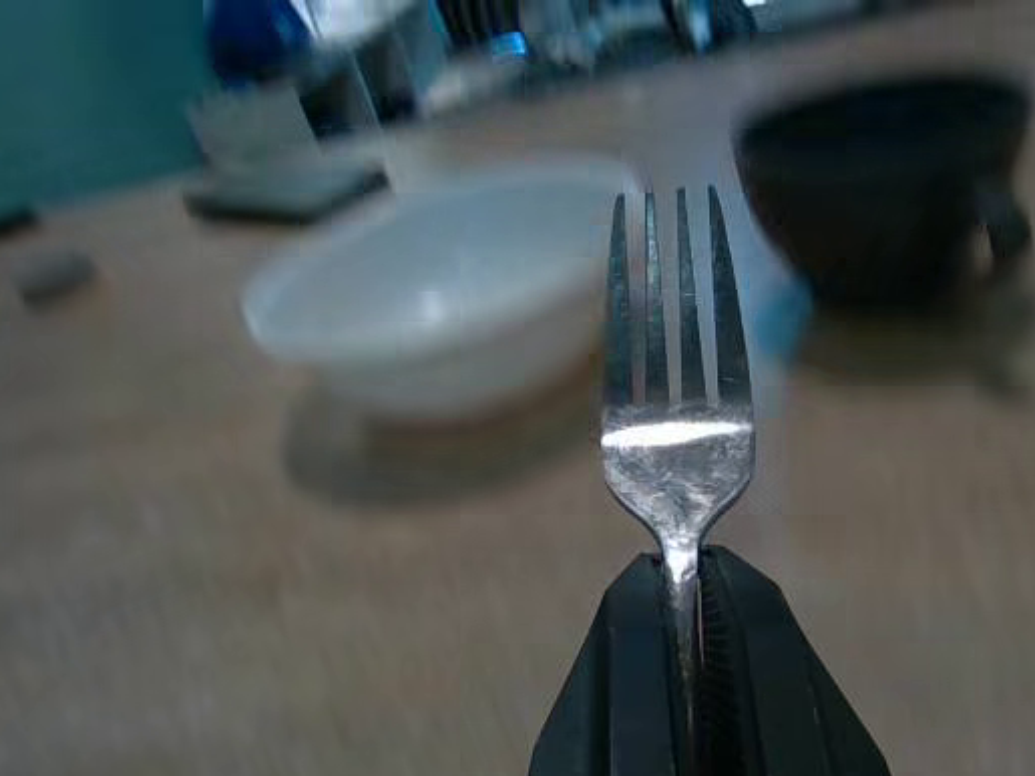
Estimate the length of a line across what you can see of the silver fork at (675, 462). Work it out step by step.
True size ≈ 2.5 cm
Endpoints: (605, 469), (751, 456)
Size in pixels = sqrt((751 - 605)^2 + (469 - 456)^2) = 147 px
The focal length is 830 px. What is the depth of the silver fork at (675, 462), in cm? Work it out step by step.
Depth = focal length * true size / size in pixels = 830 * 2.5 / 147 = 14.1 cm
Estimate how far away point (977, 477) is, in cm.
18.7
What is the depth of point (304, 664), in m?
0.195
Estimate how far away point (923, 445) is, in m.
0.199
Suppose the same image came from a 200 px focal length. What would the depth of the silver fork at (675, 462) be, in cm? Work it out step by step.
Depth = focal length * true size / size in pixels = 200 * 2.5 / 147 = 3.4 cm
